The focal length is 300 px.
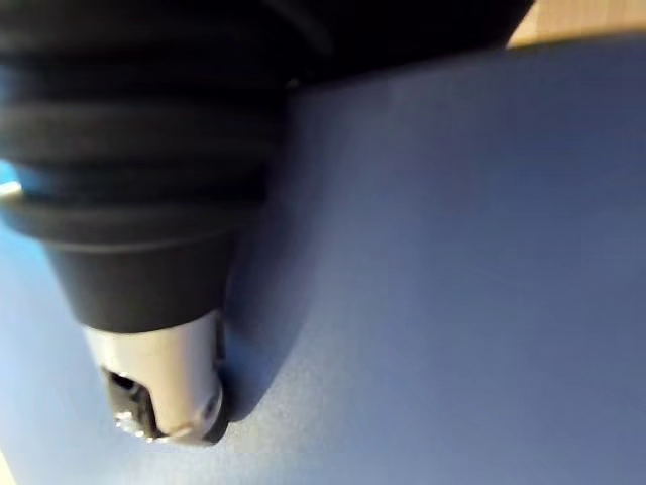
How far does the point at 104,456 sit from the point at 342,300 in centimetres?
12.1

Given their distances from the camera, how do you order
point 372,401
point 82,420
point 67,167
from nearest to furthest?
1. point 67,167
2. point 372,401
3. point 82,420

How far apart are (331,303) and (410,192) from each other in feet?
0.112

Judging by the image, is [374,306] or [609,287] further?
[374,306]

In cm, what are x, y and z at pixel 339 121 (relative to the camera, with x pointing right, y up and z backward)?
(0.6, 2.9, -6.6)

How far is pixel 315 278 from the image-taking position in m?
0.084

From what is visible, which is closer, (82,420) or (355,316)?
(355,316)

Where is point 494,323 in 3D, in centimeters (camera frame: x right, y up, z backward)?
(3.7, -1.4, -6.2)

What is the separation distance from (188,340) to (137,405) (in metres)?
0.022

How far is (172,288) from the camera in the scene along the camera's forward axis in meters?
0.063

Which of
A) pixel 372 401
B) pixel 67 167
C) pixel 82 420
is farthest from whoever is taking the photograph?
pixel 82 420

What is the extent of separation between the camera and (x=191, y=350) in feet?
0.233

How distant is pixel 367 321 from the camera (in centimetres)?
7.8

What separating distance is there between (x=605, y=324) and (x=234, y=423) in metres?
0.094

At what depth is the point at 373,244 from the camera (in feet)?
0.260

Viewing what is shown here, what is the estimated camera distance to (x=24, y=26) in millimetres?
44

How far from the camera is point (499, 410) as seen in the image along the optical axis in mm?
64

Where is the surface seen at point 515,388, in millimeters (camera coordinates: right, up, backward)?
(41, -28, -62)

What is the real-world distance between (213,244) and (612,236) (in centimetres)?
7.4

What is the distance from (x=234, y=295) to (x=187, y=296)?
0.70 inches

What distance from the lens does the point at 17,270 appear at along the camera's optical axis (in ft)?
0.432

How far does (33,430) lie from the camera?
13.8cm
